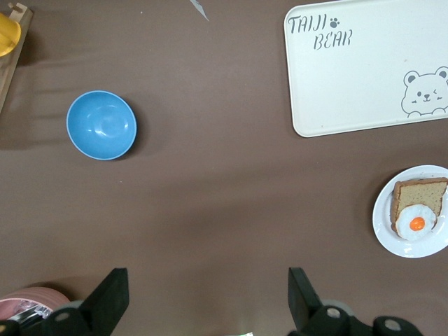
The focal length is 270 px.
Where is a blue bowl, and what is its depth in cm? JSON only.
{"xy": [101, 124], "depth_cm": 56.6}
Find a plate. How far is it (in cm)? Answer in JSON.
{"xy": [435, 241], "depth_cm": 64.1}
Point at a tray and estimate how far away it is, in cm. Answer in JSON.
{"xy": [367, 59], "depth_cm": 57.1}
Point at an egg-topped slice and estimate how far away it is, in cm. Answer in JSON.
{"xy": [416, 220], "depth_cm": 61.2}
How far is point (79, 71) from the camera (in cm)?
55.6
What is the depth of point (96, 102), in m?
0.542
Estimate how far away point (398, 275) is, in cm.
67.2
